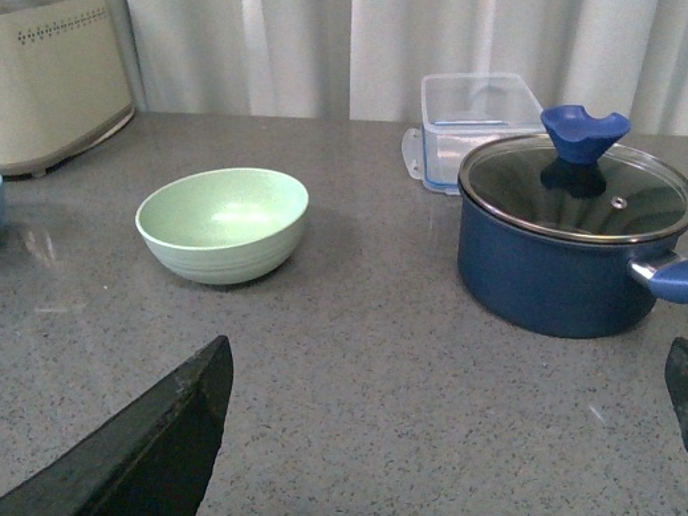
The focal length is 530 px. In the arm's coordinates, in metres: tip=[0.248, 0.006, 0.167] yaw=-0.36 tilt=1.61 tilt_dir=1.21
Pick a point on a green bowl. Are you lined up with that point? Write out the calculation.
Green bowl: at (219, 226)
Going straight down, the gripper lands: below the picture
Offset right in the picture ≈ -0.174 m
Offset up in the picture ≈ 0.350 m
Picture right, in the arm's axes = (cos(yaw), sin(yaw)) = (cos(-0.36), sin(-0.36)) = (0.936, -0.352)
Picture up, in the arm's axes = (-sin(yaw), cos(yaw)) = (0.352, 0.936)
Move = offset right × picture right + offset up × picture up = -0.174 × (0.936, -0.352) + 0.350 × (0.352, 0.936) = (-0.040, 0.389) m
Goal = tip + move = (0.248, 0.006) + (-0.040, 0.389) = (0.208, 0.395) m
Distance to move = √((-0.040)² + 0.389²) = 0.391 m
Lined up (within 0.02 m)? 0.391 ≥ 0.02, so no
